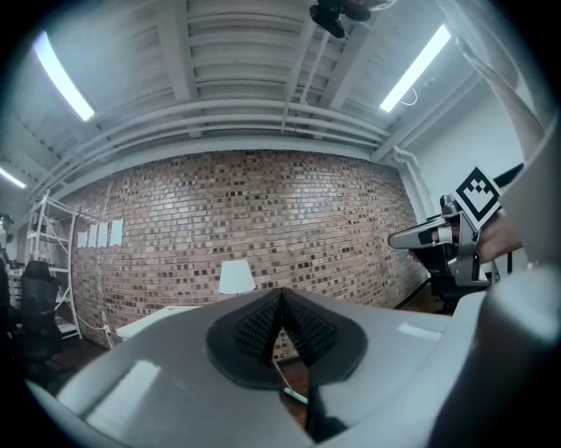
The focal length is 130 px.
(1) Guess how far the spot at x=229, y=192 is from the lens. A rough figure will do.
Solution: 1.26 m
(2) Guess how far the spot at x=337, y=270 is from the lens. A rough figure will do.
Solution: 1.28 m
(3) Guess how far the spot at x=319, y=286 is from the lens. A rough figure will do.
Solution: 1.20 m
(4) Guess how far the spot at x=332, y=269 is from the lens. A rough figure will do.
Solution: 1.27 m
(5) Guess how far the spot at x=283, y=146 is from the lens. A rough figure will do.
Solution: 1.57 m
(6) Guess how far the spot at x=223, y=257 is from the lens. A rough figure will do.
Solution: 1.10 m
